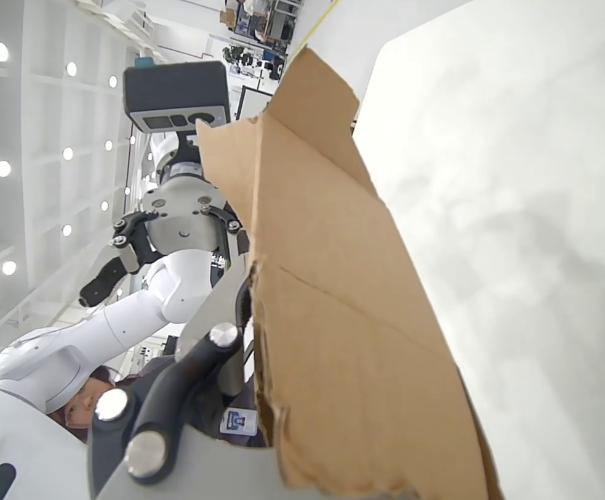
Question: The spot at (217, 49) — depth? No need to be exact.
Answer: Around 18 ft

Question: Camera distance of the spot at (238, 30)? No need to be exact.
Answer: Around 16 ft

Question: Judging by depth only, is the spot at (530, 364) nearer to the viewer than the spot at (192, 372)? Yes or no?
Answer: No

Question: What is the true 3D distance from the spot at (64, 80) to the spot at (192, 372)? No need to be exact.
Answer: Around 21 ft

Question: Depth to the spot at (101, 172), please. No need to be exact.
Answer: Around 19 ft

